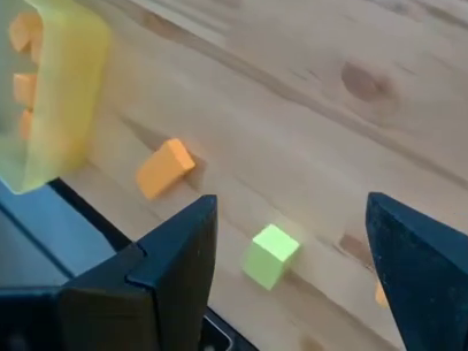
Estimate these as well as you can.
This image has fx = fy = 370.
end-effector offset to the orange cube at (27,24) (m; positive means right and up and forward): (-0.241, 0.038, 0.288)
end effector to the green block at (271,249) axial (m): 0.134
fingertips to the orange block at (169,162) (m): 0.233
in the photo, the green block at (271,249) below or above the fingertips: below
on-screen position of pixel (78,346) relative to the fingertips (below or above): below
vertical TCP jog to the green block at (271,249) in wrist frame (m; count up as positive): -0.112
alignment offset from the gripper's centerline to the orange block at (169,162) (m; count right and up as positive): (-0.089, -0.073)
